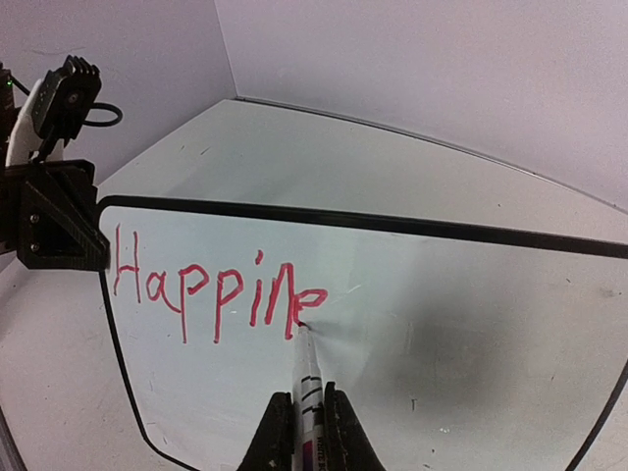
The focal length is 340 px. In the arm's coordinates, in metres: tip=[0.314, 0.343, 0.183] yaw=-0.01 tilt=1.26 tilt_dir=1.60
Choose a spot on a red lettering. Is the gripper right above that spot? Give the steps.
Red lettering: pixel (221, 301)
Going straight down, the gripper lands at: (340, 468)
Gap right in the image ~ -0.047 m
Gap up in the image ~ 0.060 m
Image right, in the arm's axes = (cos(yaw), sin(yaw)) = (cos(-0.01), sin(-0.01)) = (1.000, -0.010)
Image up, in the arm's axes = (-sin(yaw), cos(yaw)) = (0.010, 1.000)
Move = gap right * image right + gap up * image up = -0.047 * (1.000, -0.010) + 0.060 * (0.010, 1.000) = (-0.046, 0.060) m
New position = tip + move = (0.314, 0.343) + (-0.046, 0.060) = (0.268, 0.403) m
Distance to move = sqrt((-0.046)**2 + 0.060**2) = 0.076 m
Lined up (within 0.02 m)? 0.076 >= 0.02, so no
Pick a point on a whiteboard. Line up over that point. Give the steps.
Whiteboard: pixel (474, 352)
Going straight down, the gripper lands at: (340, 468)
Gap right in the image ~ 0.064 m
Gap up in the image ~ 0.023 m
Image right, in the arm's axes = (cos(yaw), sin(yaw)) = (cos(-0.01), sin(-0.01)) = (1.000, -0.010)
Image up, in the arm's axes = (-sin(yaw), cos(yaw)) = (0.010, 1.000)
Move = gap right * image right + gap up * image up = 0.064 * (1.000, -0.010) + 0.023 * (0.010, 1.000) = (0.064, 0.022) m
New position = tip + move = (0.314, 0.343) + (0.064, 0.022) = (0.378, 0.365) m
Distance to move = sqrt(0.064**2 + 0.022**2) = 0.068 m
Lined up already (within 0.02 m)? 0.068 >= 0.02, so no
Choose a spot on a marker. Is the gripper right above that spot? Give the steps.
Marker: pixel (310, 456)
Going straight down, the gripper lands at: (340, 468)
Gap right in the image ~ 0.002 m
Gap up in the image ~ -0.020 m, after correcting for the viewing angle (in raw pixels, the point is above the landing spot)
Image right, in the arm's axes = (cos(yaw), sin(yaw)) = (cos(-0.01), sin(-0.01)) = (1.000, -0.010)
Image up, in the arm's axes = (-sin(yaw), cos(yaw)) = (0.010, 1.000)
Move = gap right * image right + gap up * image up = 0.002 * (1.000, -0.010) + (-0.020) * (0.010, 1.000) = (0.002, -0.020) m
New position = tip + move = (0.314, 0.343) + (0.002, -0.020) = (0.316, 0.323) m
Distance to move = sqrt(0.002**2 + (-0.020)**2) = 0.02010 m
Lined up (within 0.02 m)? 0.02010 >= 0.02, so no
